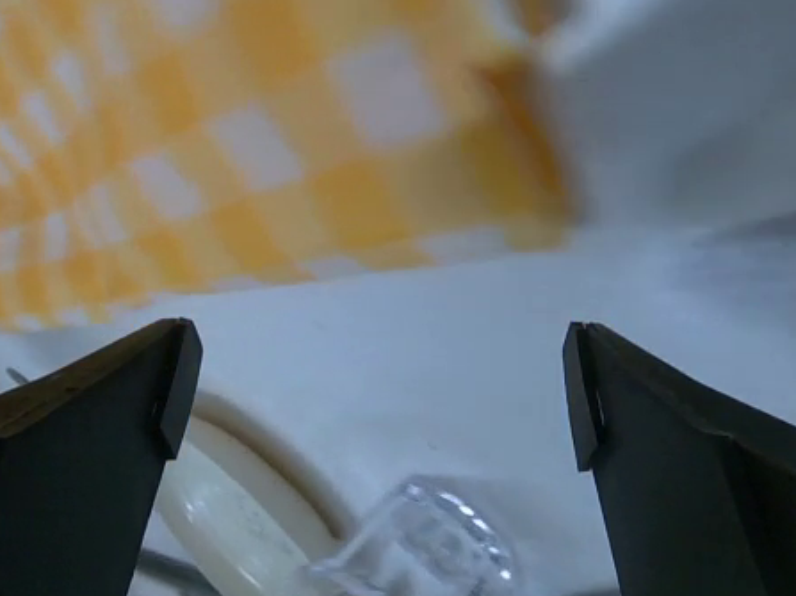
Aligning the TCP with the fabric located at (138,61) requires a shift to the left.
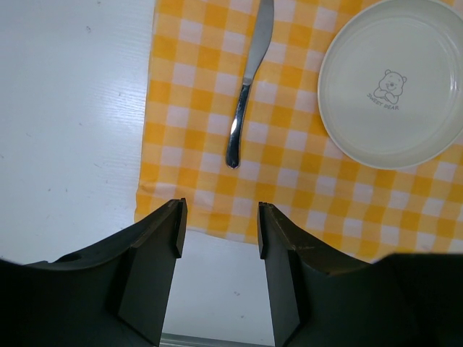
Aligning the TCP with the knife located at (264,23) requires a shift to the right.
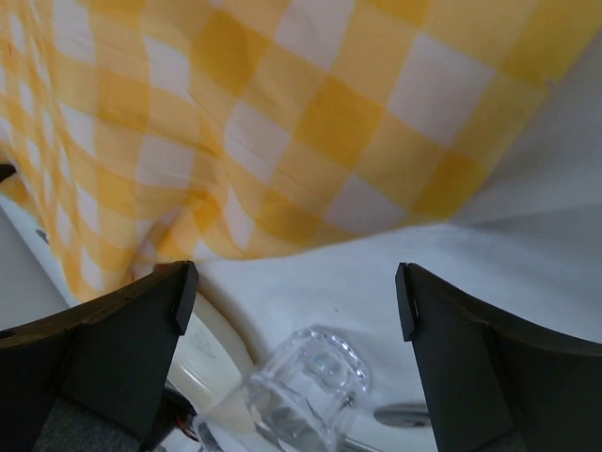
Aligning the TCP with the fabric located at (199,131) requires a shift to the left.
